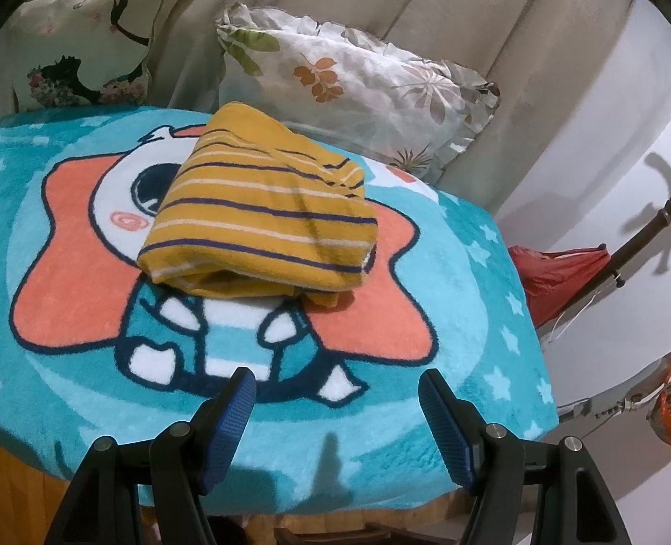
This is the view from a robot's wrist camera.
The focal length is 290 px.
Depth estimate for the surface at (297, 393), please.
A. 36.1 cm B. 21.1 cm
B

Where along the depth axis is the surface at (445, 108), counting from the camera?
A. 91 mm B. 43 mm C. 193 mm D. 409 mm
D

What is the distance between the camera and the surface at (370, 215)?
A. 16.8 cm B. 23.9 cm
B

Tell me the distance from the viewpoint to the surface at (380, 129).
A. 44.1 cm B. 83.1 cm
A

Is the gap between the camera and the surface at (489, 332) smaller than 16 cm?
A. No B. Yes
A

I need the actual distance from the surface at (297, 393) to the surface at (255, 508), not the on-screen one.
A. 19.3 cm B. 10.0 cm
B

